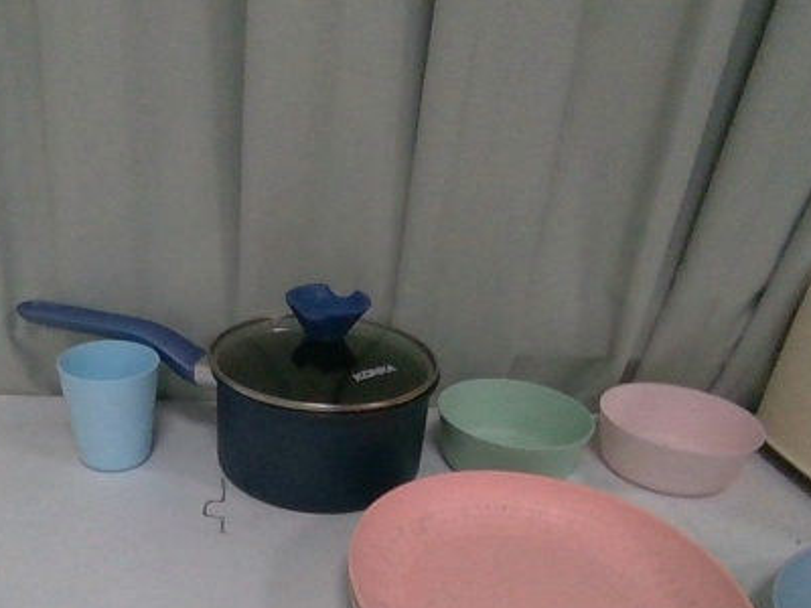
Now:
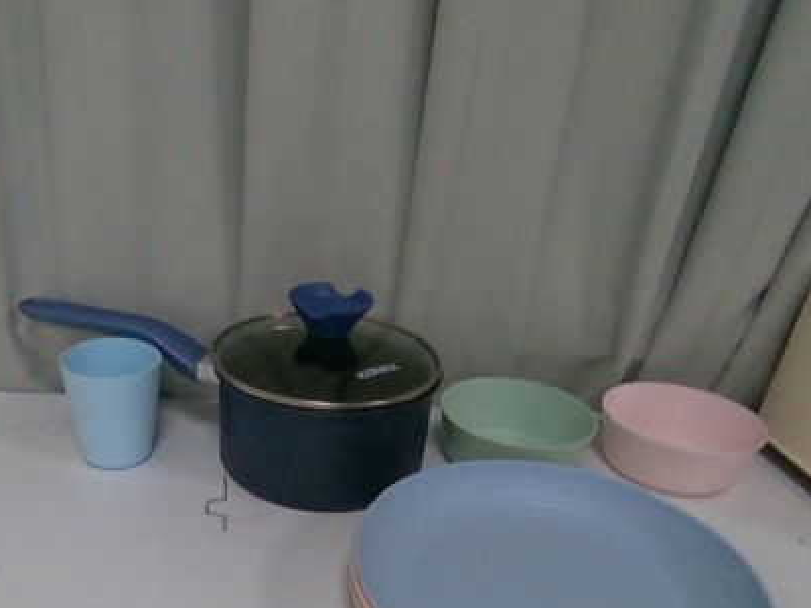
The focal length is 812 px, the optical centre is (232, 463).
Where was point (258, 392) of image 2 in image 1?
[255, 394]
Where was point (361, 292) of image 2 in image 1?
[358, 294]
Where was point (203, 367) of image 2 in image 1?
[201, 370]
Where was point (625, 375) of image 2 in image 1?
[622, 376]
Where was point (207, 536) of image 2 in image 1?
[205, 538]
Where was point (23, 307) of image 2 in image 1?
[20, 309]
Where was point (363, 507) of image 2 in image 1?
[361, 509]
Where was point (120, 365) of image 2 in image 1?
[118, 368]
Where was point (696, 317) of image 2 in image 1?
[693, 317]
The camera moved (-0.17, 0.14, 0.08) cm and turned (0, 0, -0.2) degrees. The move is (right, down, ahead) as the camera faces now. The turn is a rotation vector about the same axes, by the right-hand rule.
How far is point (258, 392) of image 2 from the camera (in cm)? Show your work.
Match in image 1: (255, 394)
Lens distortion: small
Corrected for the turn = (255, 394) rotated by (0, 0, 0.2) degrees = (255, 394)
Disparity in x = 255 - 258 = -3 px, too small to triangulate
Depth by eye ≈ 54.5 cm
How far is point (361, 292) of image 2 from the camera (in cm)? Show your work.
Match in image 1: (358, 294)
Lens distortion: small
Corrected for the turn = (358, 294) rotated by (0, 0, 0.2) degrees = (359, 294)
Disparity in x = 359 - 361 = -2 px, too small to triangulate
Depth by eye ≈ 58.0 cm
